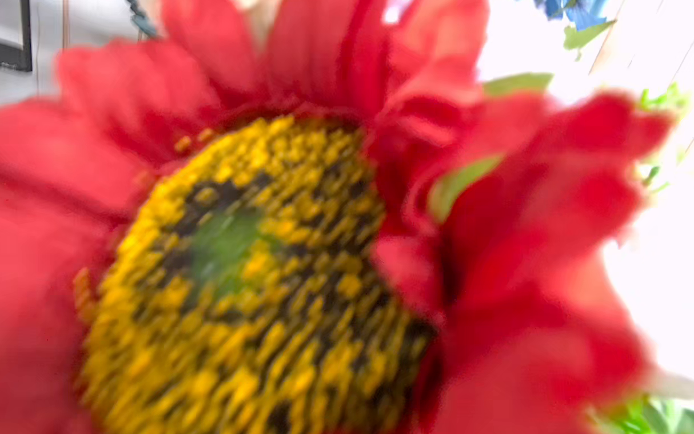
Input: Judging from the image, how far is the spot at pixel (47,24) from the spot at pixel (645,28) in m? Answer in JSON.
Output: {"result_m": 0.812}
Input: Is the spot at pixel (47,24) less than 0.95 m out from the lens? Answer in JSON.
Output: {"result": true}
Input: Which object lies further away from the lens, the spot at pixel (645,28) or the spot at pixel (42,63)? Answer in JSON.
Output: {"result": "spot at pixel (645,28)"}
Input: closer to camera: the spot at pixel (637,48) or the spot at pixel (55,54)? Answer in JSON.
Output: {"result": "spot at pixel (55,54)"}
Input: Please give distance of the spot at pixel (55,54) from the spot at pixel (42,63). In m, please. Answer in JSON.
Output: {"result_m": 0.016}
